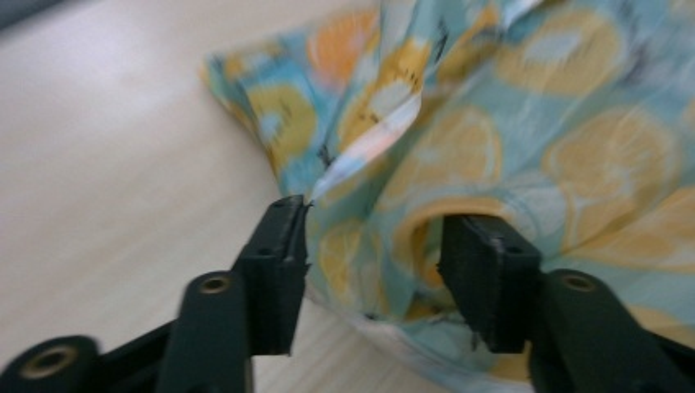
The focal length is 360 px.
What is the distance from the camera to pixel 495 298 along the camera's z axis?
0.070 metres

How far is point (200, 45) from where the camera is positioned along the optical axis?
230mm

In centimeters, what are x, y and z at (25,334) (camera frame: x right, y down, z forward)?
(-14.8, 6.3, 16.3)

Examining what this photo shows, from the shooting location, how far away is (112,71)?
0.219 m

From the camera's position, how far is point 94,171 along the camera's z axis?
0.194 meters

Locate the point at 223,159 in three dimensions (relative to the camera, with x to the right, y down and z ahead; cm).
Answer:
(-7.0, -2.1, 20.0)

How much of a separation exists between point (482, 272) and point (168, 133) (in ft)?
0.633

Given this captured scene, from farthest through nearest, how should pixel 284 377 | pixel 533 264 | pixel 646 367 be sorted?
pixel 284 377 > pixel 533 264 > pixel 646 367

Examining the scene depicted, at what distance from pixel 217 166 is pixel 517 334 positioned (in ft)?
0.564

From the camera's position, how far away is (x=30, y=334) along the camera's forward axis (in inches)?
6.40

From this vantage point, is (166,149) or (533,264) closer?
(533,264)

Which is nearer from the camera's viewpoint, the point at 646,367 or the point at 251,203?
the point at 646,367

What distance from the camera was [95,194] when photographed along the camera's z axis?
18.9 centimetres

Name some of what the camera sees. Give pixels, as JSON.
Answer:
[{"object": "bag", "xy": [507, 140]}]

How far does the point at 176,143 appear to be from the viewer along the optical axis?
0.203 meters

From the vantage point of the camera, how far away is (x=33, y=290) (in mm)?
170

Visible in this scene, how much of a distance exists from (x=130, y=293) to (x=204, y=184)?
0.065 metres
